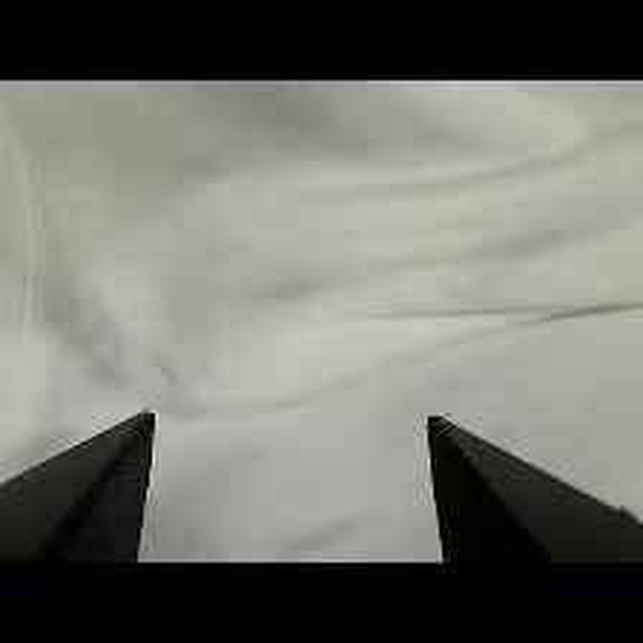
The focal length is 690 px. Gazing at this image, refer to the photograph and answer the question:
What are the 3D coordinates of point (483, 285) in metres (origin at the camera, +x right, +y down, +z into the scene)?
(0.061, -0.016, 0.228)

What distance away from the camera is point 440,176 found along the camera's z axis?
20.5cm

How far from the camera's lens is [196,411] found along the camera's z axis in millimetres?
226

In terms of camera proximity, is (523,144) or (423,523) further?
(423,523)

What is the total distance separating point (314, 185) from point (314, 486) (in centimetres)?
11.7

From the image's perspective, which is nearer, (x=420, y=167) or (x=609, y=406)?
(x=420, y=167)

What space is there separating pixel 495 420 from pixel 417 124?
0.408 ft

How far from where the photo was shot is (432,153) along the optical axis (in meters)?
0.200

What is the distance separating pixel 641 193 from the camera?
22.5 centimetres

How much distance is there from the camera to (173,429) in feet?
0.740

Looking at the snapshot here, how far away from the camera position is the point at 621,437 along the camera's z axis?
29.1 cm

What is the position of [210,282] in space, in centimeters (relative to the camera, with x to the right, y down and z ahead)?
(-2.6, -1.5, 20.3)

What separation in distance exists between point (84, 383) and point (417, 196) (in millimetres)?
115

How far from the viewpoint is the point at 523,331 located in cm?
24.5

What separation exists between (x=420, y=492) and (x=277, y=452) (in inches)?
2.67

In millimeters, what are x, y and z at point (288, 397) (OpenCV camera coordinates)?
(-4, 22, 232)

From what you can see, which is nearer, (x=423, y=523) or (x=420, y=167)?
(x=420, y=167)

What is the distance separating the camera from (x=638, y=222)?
231mm

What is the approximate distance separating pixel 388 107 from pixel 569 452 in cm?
17.3

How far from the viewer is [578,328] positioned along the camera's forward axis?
9.87 inches

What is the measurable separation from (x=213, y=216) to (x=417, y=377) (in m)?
0.095
